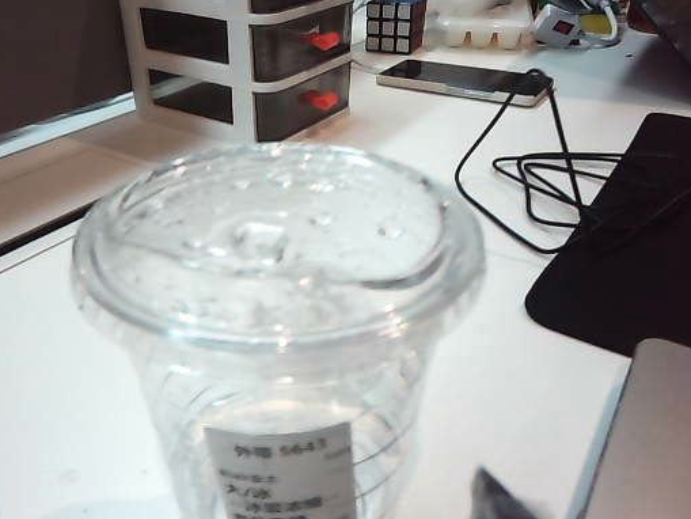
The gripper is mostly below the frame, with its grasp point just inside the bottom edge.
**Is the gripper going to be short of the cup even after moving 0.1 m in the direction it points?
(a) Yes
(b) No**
b

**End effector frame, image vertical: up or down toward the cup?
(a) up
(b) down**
a

